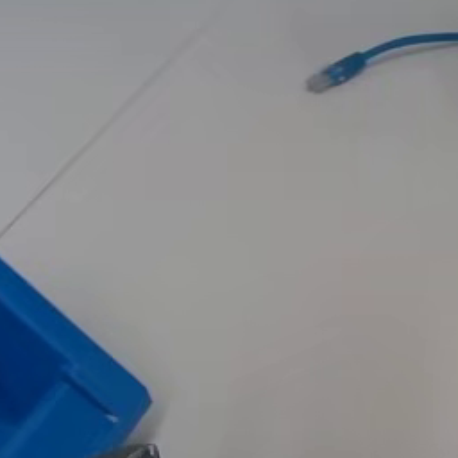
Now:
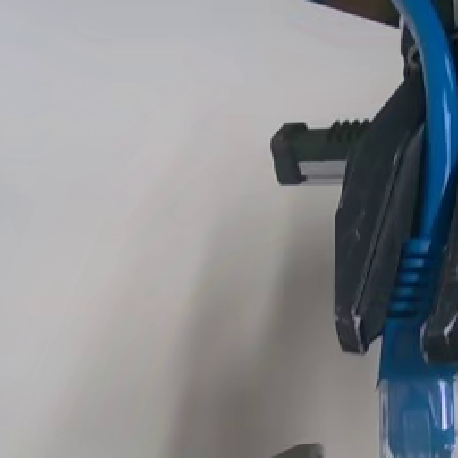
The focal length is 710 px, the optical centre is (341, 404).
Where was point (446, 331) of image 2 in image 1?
moved
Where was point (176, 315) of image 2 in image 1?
[407, 380]
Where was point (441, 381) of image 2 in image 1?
moved
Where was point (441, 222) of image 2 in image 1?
moved
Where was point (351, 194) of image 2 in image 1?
moved
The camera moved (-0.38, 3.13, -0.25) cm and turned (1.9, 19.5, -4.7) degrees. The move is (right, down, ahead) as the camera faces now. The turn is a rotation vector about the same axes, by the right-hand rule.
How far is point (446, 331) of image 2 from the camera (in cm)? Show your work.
Same point in image 1: it moved, so can't triangulate
Estimated depth: about 9.0 cm
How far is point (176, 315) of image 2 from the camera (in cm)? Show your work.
Same point in image 1: (407, 380)
Lens distortion: small
Corrected for the turn = (407, 380) rotated by (-1.9, -19.5, 4.7) degrees = (163, 399)
Shift in y = 399 - 315 = 84 px
Pixels from centre = 399 - 404 = -5 px
Depth = (focal length * move down - pixels from centre * move ahead) / shift = (710 * 3.13 - (-5) * (-0.25)) / 84 = (2222.3 - 1.25) / 84 = 2221.05 / 84 = 26.4 cm
